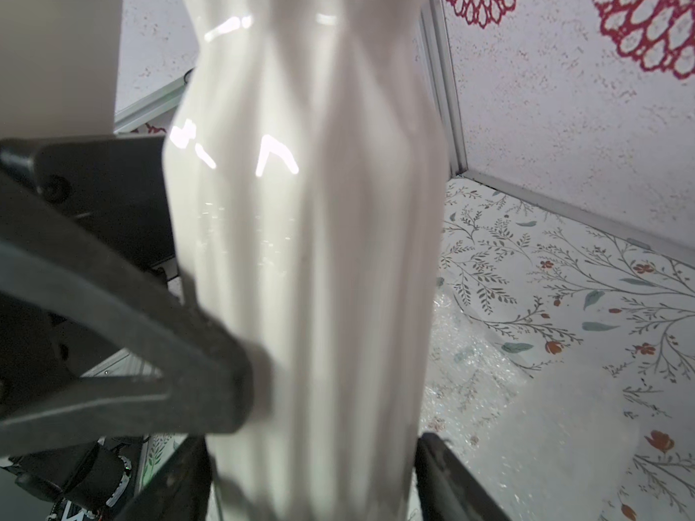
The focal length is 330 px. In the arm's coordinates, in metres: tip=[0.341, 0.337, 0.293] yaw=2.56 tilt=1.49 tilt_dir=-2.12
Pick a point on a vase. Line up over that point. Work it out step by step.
Vase: pixel (305, 147)
Going straight down, the gripper lands at: (314, 453)
Offset right in the image ≈ 0.029 m, ignoring height (the point only appears left of the landing spot because of the viewpoint)
Offset up in the image ≈ 0.000 m
Image right, in the arm's axes = (cos(yaw), sin(yaw)) = (cos(2.56), sin(2.56)) = (-0.836, 0.549)
Image up, in the arm's axes = (-sin(yaw), cos(yaw)) = (-0.549, -0.836)
Move = offset right × image right + offset up × image up = 0.029 × (-0.836, 0.549) + 0.000 × (-0.549, -0.836) = (-0.024, 0.016) m
New position = tip + move = (0.341, 0.337) + (-0.024, 0.016) = (0.317, 0.353) m
Distance to move = √((-0.024)² + 0.016²) = 0.029 m
Lined up before the move (within 0.02 m)? 0.029 ≥ 0.02, so no
